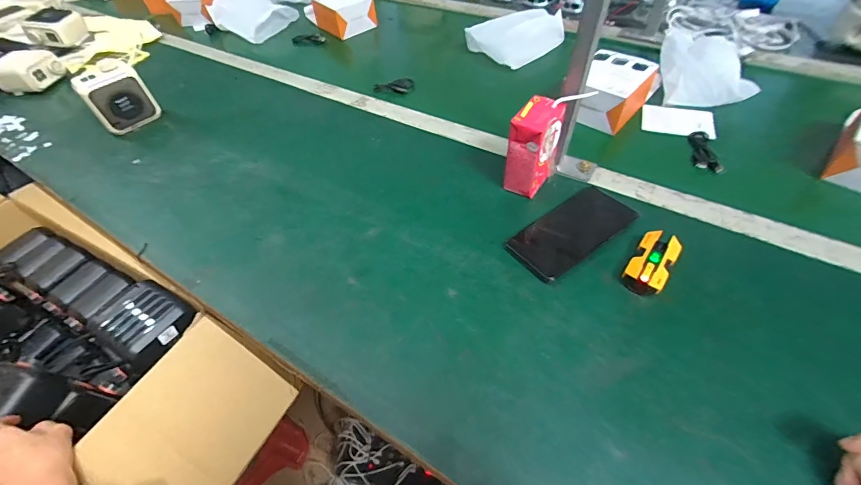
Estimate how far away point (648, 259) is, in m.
0.41
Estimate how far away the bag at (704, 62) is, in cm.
65.0
